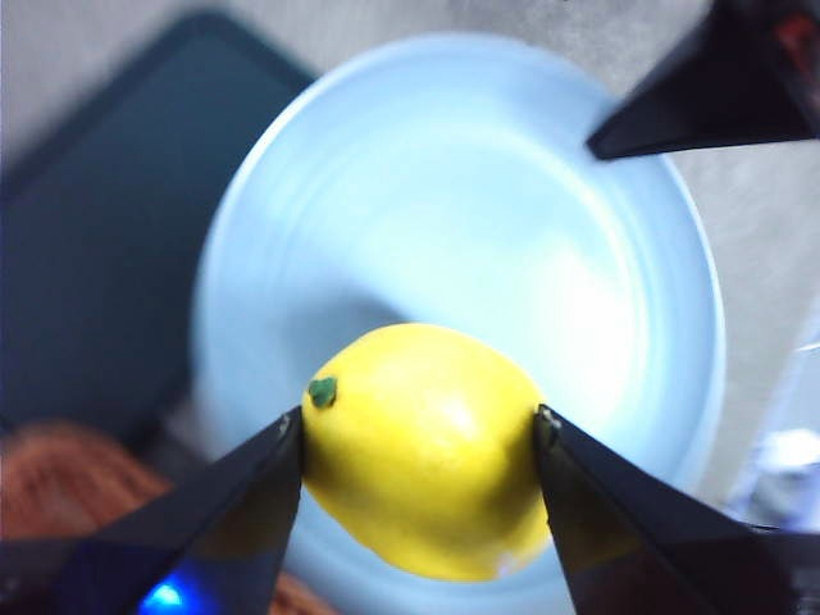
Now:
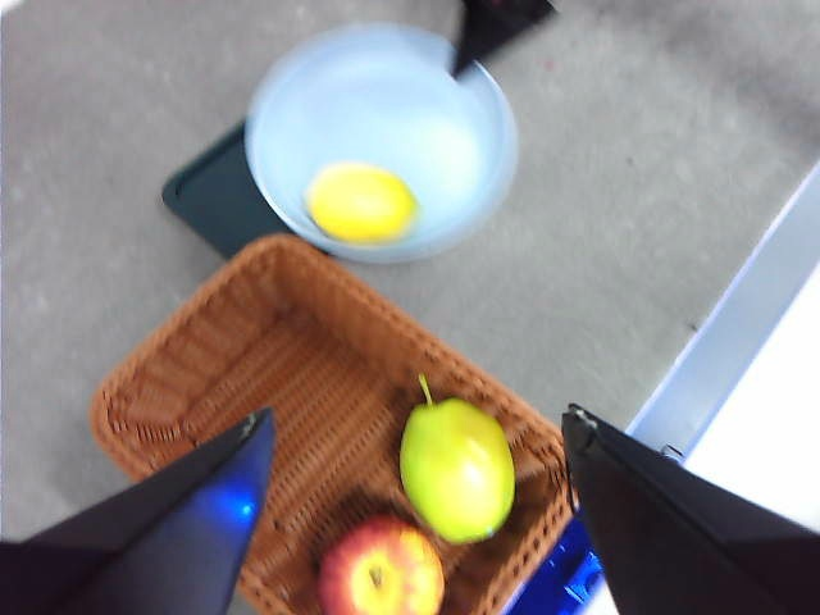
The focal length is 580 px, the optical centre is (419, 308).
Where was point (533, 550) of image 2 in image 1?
out of view
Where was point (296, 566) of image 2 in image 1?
out of view
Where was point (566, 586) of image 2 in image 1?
out of view
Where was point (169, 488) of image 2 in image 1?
on the gripper
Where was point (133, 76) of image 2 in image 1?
out of view
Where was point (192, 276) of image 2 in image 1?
out of view
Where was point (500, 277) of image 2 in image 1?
hidden
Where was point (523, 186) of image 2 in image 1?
hidden
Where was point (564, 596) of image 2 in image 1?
out of view
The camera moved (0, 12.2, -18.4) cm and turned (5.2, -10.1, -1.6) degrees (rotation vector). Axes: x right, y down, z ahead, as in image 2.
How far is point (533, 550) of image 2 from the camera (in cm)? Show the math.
In image 1: out of view, so can't triangulate
Estimated depth ~ 35.1 cm
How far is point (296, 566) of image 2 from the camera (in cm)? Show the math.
In image 1: out of view, so can't triangulate
Estimated depth ~ 39.5 cm
